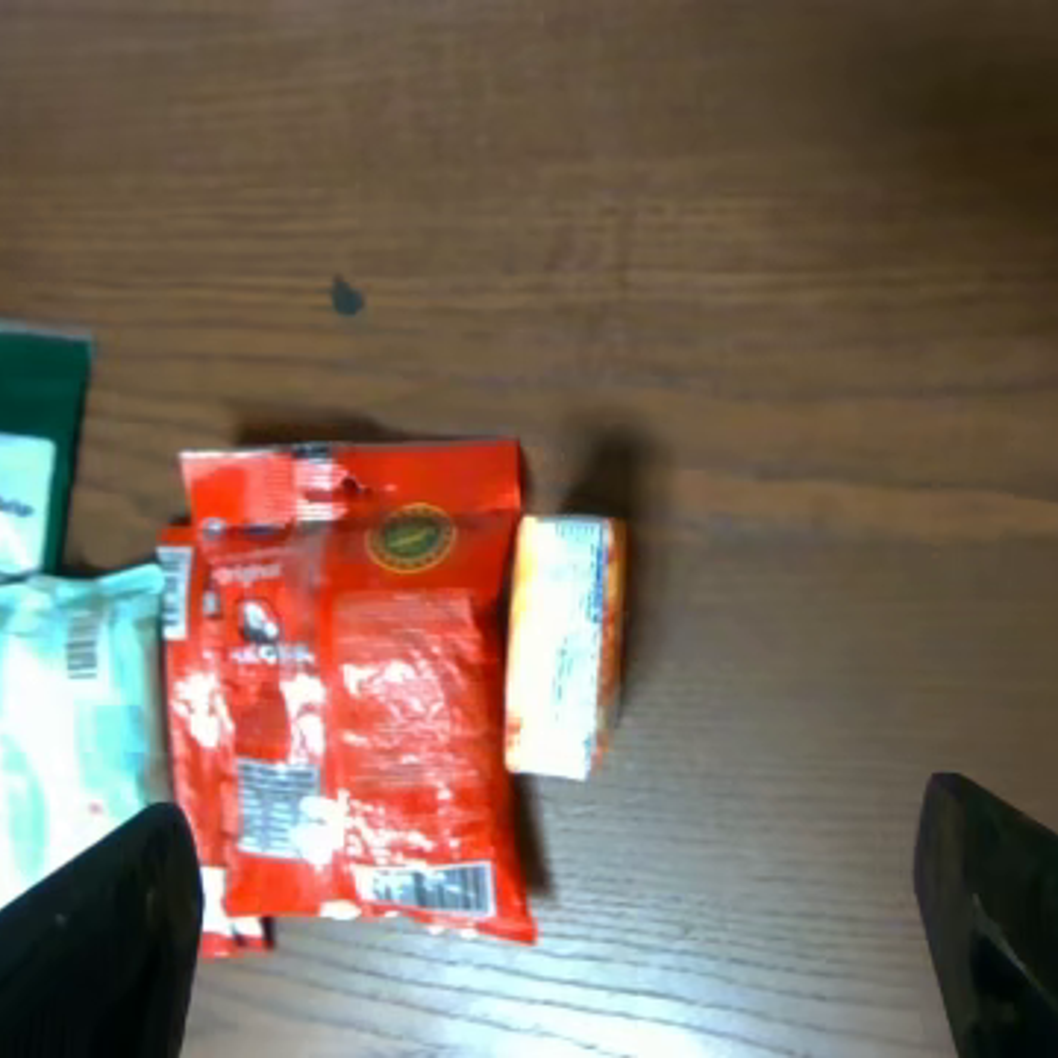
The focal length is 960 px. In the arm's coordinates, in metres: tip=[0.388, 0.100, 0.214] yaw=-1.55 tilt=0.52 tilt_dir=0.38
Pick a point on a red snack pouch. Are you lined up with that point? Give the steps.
Red snack pouch: pixel (357, 533)
Where the gripper would land: (671, 668)
Gap right in the image ≈ -0.101 m
Gap up in the image ≈ 0.043 m
Image right, in the arm's axes = (cos(yaw), sin(yaw)) = (cos(-1.55), sin(-1.55)) = (0.021, -1.000)
Image up, in the arm's axes = (-sin(yaw), cos(yaw)) = (1.000, 0.021)
Move = gap right × image right + gap up × image up = -0.101 × (0.021, -1.000) + 0.043 × (1.000, 0.021) = (0.041, 0.102) m
New position = tip + move = (0.388, 0.100) + (0.041, 0.102) = (0.429, 0.202) m
Length of the move = √(0.041² + 0.102²) = 0.110 m
Lined up (within 0.02 m)? 0.110 ≥ 0.02, so no
